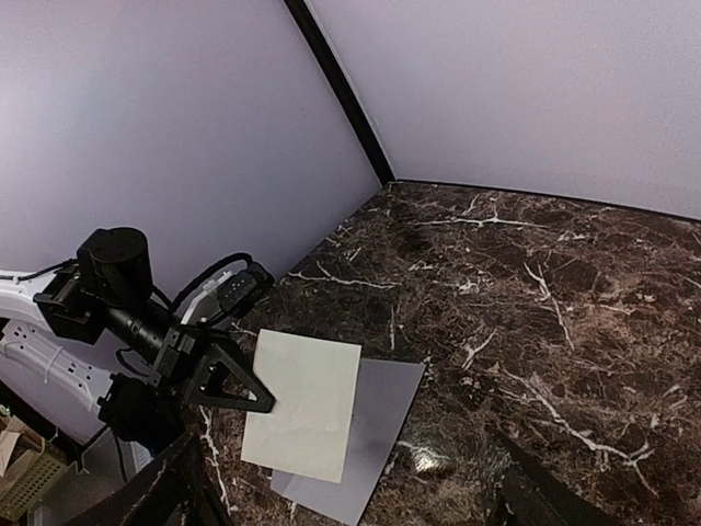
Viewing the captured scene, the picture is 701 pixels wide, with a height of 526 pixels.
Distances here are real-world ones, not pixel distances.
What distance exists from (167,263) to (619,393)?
2.504 ft

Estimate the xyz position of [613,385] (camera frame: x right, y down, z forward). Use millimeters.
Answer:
(288, 127, 309)

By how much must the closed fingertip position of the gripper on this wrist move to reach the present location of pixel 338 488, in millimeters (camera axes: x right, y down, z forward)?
(-2, 201, 279)

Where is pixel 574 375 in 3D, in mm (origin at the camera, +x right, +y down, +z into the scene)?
(257, 122, 344)

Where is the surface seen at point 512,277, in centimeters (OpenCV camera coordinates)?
(24.5, 2.0, 49.8)

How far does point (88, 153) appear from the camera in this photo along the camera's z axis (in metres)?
0.56

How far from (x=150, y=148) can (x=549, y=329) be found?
724 millimetres

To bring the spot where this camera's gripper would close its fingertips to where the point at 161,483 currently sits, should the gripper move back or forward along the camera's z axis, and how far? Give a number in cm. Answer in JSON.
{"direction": "back", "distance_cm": 2.6}

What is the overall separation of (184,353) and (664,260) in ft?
1.90

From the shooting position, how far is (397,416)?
16.47 inches

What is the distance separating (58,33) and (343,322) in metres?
0.75

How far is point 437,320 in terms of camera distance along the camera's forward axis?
20.04 inches

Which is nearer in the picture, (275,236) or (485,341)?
(485,341)

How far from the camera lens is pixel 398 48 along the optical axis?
0.65 meters

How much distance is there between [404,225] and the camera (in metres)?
0.74

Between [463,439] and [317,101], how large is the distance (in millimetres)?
757

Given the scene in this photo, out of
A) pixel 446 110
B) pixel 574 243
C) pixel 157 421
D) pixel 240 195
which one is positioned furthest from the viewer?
pixel 240 195

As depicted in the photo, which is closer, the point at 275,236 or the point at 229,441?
the point at 229,441

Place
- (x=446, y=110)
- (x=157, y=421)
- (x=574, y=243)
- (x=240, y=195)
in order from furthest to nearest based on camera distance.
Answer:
(x=240, y=195) → (x=446, y=110) → (x=157, y=421) → (x=574, y=243)

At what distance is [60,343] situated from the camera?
1.851ft

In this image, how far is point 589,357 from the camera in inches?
13.74

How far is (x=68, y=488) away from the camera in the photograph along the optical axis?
551mm

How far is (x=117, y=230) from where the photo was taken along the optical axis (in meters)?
0.32

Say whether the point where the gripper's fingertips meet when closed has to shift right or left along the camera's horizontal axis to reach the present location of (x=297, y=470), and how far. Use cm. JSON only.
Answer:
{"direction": "left", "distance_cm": 3.8}

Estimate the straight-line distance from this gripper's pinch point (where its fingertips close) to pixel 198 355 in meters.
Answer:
0.26

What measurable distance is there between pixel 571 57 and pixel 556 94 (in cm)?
7.1

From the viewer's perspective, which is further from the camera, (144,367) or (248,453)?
(144,367)
